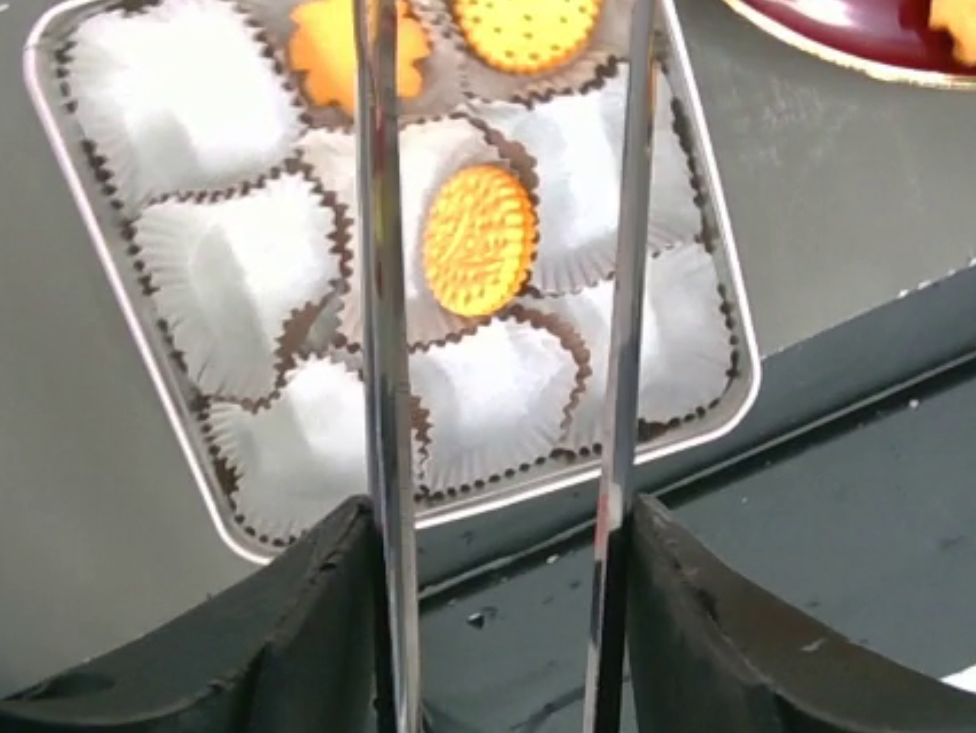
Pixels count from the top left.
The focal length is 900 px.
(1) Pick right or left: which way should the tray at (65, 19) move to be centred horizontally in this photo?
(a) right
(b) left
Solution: a
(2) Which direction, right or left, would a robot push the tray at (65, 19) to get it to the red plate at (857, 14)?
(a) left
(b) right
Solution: b
